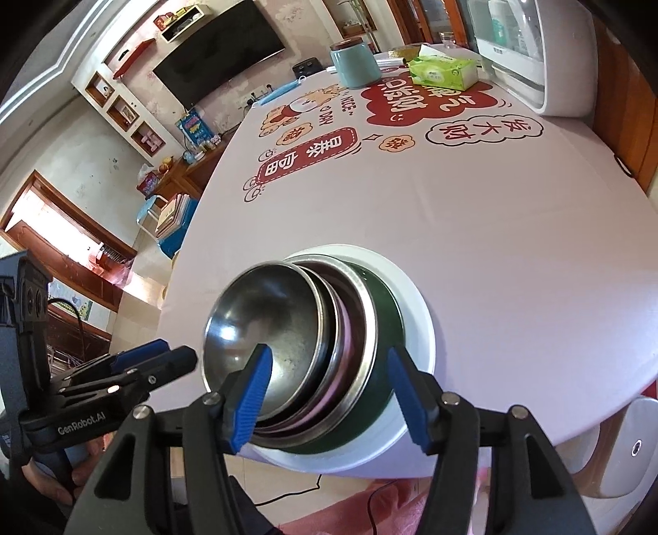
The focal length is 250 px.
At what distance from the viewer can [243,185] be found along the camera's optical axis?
465 millimetres

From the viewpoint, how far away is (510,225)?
21.3 cm

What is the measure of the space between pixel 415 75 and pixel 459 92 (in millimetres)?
111

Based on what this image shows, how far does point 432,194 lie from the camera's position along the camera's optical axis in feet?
0.887

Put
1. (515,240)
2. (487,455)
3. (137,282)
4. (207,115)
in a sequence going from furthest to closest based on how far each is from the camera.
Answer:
(137,282) → (207,115) → (515,240) → (487,455)

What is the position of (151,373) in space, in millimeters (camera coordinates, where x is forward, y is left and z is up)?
(112, 103, -52)

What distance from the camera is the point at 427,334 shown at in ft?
0.624

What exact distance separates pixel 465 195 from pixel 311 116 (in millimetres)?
444

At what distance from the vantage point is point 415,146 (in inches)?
12.63

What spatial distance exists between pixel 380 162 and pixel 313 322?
0.286 meters

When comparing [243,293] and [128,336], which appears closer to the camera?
[243,293]

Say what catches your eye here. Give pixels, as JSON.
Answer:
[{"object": "green bowl", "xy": [383, 361]}]

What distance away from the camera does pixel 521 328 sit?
0.561ft

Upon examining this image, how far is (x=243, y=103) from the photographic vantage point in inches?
70.50

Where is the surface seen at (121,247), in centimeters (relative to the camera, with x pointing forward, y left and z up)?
(249.4, 279.3, 49.1)

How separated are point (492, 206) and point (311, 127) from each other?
0.420 meters

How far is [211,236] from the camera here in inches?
16.86

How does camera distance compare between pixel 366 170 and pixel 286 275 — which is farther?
pixel 366 170
